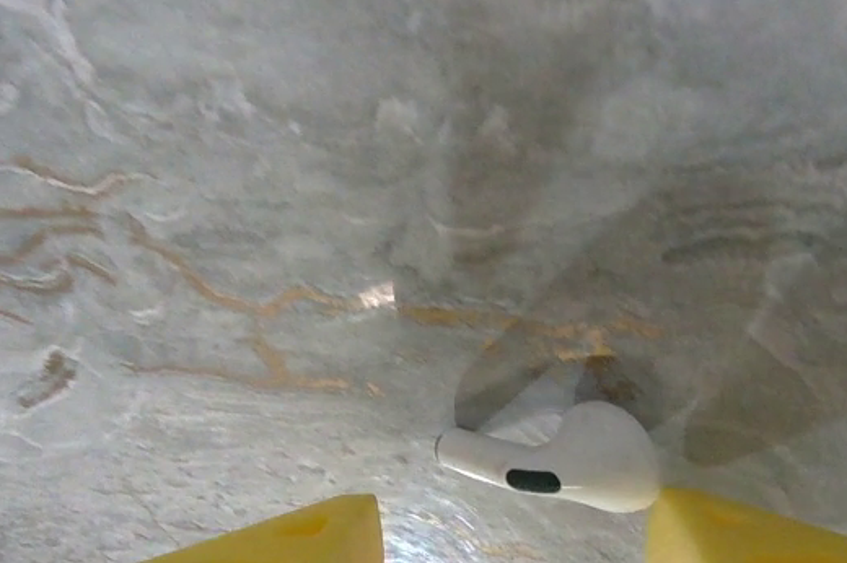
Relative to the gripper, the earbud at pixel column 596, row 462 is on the right.
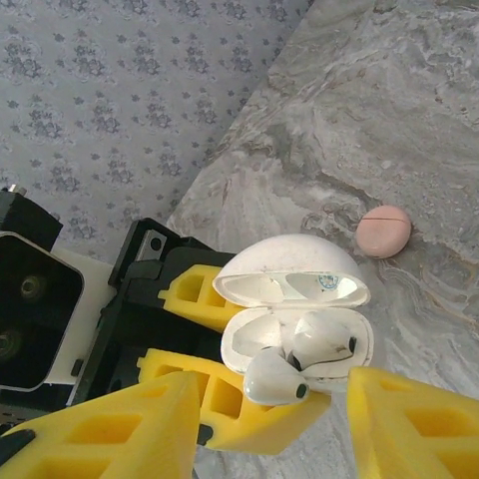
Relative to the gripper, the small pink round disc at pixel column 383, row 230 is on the right.
